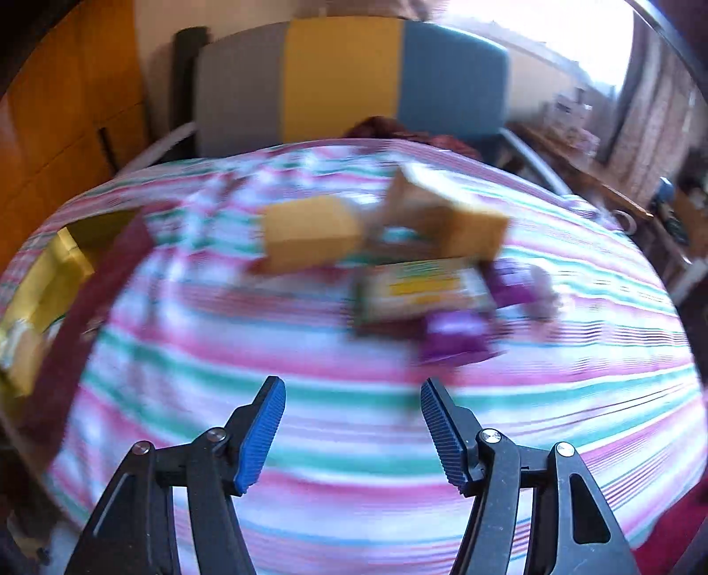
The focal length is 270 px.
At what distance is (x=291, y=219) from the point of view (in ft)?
0.688

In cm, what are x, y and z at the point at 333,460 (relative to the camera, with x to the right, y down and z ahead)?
(-1.2, 9.4, 15.1)

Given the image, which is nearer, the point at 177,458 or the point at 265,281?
the point at 177,458

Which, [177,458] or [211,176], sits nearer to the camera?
[177,458]

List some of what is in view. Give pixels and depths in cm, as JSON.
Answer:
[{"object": "yellow-green packet", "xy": [425, 292], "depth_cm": 20.3}, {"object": "tan block", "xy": [310, 232], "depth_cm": 20.9}]

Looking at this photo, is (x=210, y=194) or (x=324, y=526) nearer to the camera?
(x=324, y=526)

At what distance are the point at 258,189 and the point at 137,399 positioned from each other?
0.282 metres

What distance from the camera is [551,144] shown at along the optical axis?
25.87 inches

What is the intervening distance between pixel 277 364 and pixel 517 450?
6.41 inches

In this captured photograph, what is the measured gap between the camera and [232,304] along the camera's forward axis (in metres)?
0.216

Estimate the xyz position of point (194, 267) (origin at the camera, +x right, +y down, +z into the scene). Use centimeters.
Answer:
(-15.6, -4.2, 23.7)

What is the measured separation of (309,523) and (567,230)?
1.673 feet

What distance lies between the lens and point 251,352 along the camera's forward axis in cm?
19.2

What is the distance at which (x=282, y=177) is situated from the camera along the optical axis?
339mm

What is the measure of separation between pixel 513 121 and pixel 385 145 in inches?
38.44

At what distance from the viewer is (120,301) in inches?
8.20

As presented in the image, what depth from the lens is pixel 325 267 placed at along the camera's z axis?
24.8 cm

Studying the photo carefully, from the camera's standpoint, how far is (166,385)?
0.538 ft
